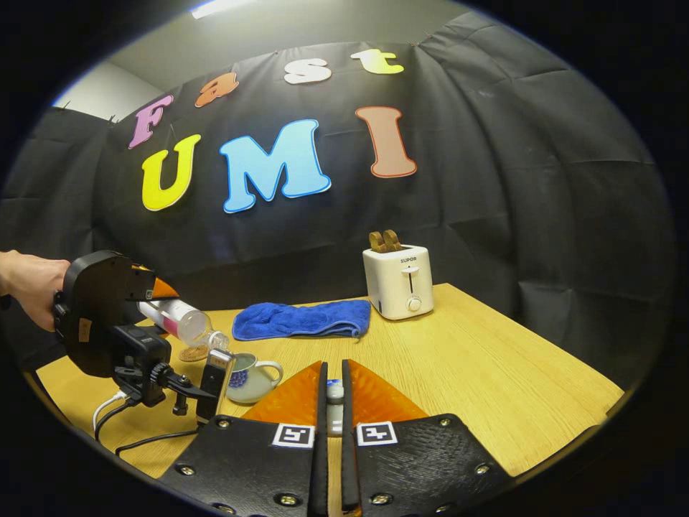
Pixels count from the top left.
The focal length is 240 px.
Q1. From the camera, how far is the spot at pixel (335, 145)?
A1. 63.8 cm

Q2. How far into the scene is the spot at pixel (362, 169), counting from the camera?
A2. 64.7 cm

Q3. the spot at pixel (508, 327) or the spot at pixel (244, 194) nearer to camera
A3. the spot at pixel (508, 327)

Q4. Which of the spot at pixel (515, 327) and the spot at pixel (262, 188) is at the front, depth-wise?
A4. the spot at pixel (515, 327)

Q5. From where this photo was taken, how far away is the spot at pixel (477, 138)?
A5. 53.9 cm

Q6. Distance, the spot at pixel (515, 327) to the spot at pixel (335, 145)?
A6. 71.3 cm

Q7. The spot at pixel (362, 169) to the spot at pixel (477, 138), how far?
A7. 40.9 cm

